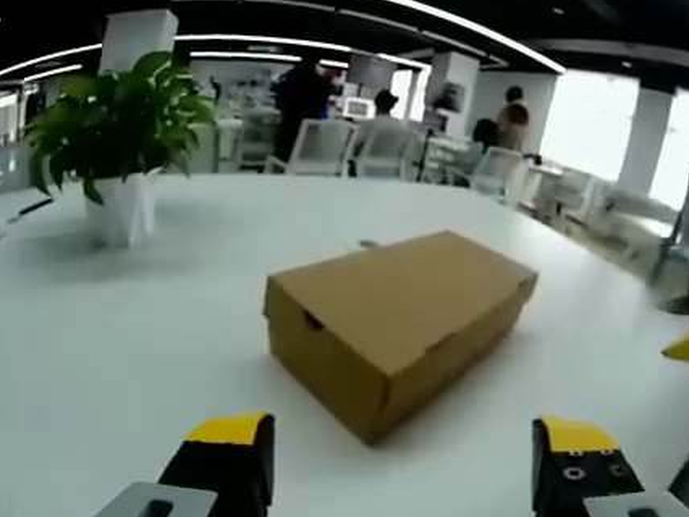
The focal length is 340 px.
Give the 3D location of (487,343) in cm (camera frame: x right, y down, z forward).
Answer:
(16.0, 9.7, 35.5)

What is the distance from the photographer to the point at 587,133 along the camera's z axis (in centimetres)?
379.1

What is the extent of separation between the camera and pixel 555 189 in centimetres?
395.9

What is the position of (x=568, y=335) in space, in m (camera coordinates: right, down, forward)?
(0.332, 0.118, 0.426)

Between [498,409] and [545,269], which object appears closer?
[498,409]

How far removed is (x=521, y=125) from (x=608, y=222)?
1.95 m

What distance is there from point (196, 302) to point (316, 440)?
24.8 cm

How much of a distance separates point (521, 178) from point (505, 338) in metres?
4.00

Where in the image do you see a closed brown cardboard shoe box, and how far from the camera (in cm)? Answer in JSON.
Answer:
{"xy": [395, 327], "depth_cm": 26.4}

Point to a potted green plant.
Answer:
[115,144]

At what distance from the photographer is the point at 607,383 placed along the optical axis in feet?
1.06

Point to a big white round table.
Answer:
(31, 354)

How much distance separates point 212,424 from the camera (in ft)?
0.32

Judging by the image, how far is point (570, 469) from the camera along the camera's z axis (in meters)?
0.06

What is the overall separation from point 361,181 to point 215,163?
247.9cm

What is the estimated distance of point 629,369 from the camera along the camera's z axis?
1.136 ft

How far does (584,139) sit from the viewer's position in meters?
3.85

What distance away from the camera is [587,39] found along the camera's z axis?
269.5cm

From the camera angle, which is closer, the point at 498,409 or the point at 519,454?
the point at 519,454

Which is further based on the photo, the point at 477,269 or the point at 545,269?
the point at 545,269
